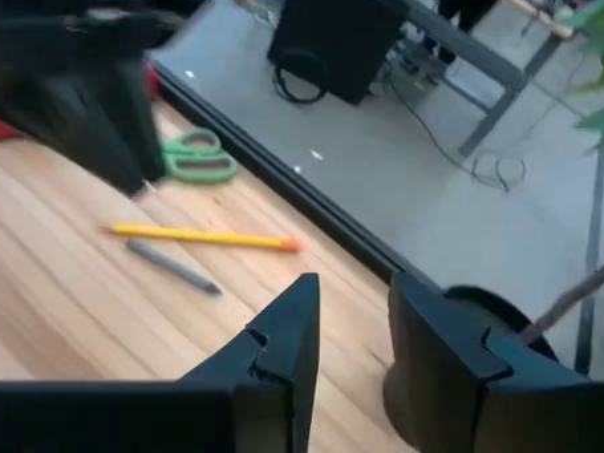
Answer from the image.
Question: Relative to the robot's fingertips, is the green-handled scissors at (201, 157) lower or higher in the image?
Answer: higher

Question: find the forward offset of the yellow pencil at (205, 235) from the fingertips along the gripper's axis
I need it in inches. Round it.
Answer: 10

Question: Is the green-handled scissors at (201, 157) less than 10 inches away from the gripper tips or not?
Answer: nope

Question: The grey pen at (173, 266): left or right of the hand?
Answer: left

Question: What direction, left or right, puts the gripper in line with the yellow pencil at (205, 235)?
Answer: left

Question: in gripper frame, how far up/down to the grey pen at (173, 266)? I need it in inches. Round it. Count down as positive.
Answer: 4

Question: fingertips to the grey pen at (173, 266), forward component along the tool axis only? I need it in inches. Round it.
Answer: 9

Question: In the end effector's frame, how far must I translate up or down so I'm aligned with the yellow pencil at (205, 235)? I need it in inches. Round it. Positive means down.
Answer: 4

